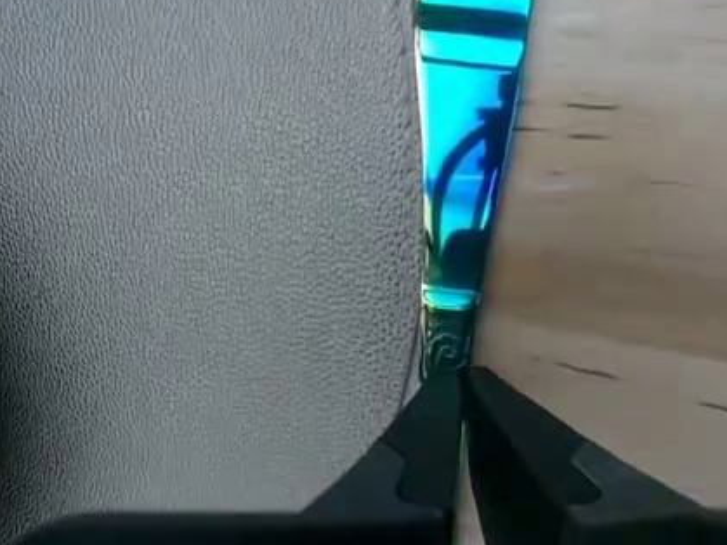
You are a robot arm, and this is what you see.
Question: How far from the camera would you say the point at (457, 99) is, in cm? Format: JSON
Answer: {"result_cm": 9.7}

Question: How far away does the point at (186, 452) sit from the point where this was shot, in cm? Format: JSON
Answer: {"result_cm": 13.4}

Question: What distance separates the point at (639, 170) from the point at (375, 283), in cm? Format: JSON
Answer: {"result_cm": 5.1}

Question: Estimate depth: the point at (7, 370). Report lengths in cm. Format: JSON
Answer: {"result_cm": 14.6}

